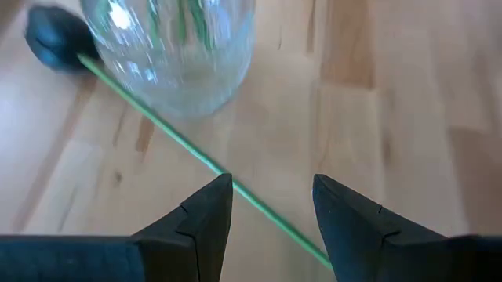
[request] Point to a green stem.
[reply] (x=196, y=153)
